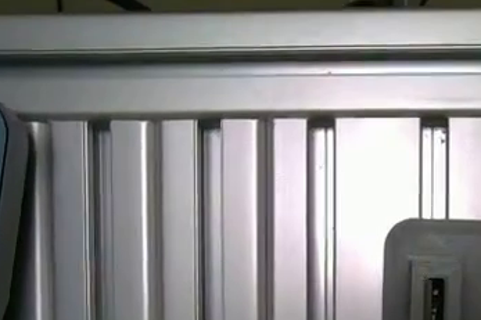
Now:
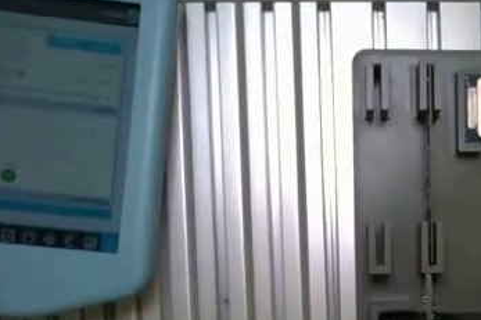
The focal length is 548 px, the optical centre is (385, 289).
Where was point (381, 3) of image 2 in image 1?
[441, 117]
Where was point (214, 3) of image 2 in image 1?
[107, 120]
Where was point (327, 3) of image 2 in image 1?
[329, 118]
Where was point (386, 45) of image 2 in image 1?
[448, 206]
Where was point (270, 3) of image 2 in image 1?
[215, 119]
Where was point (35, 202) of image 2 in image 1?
out of view
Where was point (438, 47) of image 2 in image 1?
out of view
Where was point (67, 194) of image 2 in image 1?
out of view
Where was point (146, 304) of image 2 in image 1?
out of view
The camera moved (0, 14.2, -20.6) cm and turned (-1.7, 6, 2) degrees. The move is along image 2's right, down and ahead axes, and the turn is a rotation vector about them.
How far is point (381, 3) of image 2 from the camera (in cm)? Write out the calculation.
Match in image 1: (441, 117)
Lens distortion: small
Without the rotation = (441, 117) rotated by (1.7, -6, -2) degrees = (377, 99)
Shift in y = 99 - 3 = 96 px
Pixels from centre = 99 - 289 = -190 px
Depth = (focal length × move down - pixels from centre × move ahead) / shift = (548 × 14.2 - (-190) × (-20.6)) / 96 = (7781.6 - 3914) / 96 = 3867.6 / 96 = 40.3 cm
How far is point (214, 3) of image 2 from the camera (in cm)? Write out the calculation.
Match in image 1: (107, 120)
Lens distortion: small
Without the rotation = (107, 120) rotated by (1.7, -6, -2) degrees = (21, 102)
Shift in x = 21 - 214 = -193 px
Pixels from centre = 21 - 385 = -364 px
Depth = (focal length × move right - pixels from centre × move ahead) / shift = (548 × 0 - (-364) × (-20.6)) / (-193) = (0 - 7498.4) / (-193) = -7498.4 / (-193) = 38.9 cm
